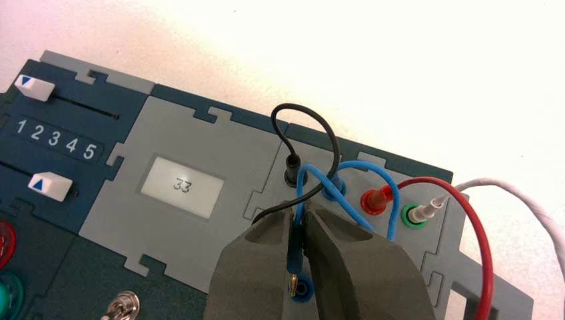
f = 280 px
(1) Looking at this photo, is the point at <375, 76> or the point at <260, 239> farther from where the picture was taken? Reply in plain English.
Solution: The point at <375, 76> is deeper.
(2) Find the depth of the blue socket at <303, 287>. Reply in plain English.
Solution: Roughly 15.2cm.
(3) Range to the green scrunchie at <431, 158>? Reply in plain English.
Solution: I'd need a view that shows the green scrunchie, and this one doesn't.
